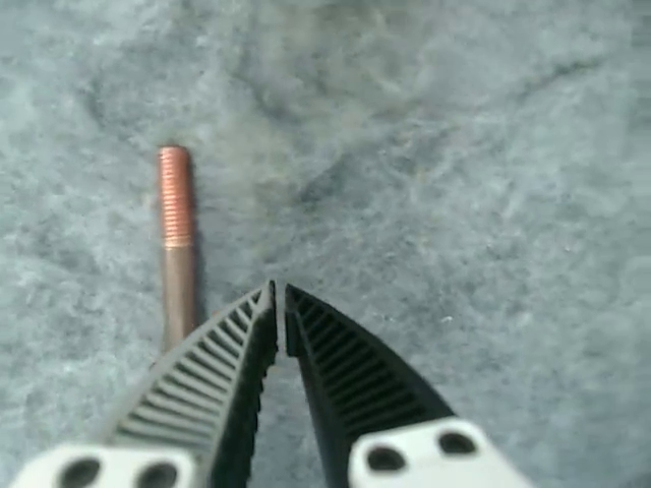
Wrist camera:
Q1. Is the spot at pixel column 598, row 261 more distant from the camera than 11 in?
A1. no

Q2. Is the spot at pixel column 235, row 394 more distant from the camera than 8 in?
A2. no

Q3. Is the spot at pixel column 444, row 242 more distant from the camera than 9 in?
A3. no

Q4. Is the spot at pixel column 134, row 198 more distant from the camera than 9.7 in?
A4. no

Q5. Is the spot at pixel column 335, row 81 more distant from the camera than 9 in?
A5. no

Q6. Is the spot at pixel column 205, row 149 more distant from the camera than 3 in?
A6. yes

